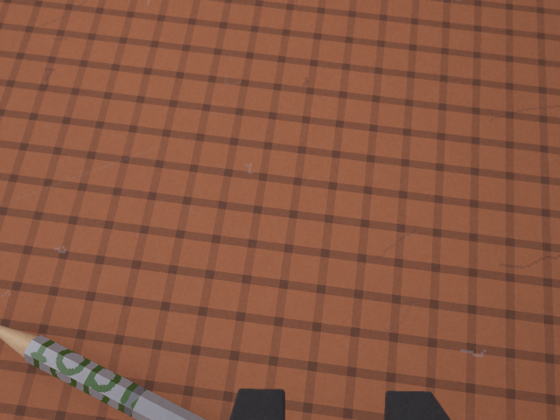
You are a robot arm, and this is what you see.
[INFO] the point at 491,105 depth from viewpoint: 195 millimeters
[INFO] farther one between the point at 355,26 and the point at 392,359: the point at 355,26
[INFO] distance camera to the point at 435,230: 179 millimeters
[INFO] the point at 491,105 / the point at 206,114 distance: 98 millimeters
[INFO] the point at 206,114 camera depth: 193 millimeters
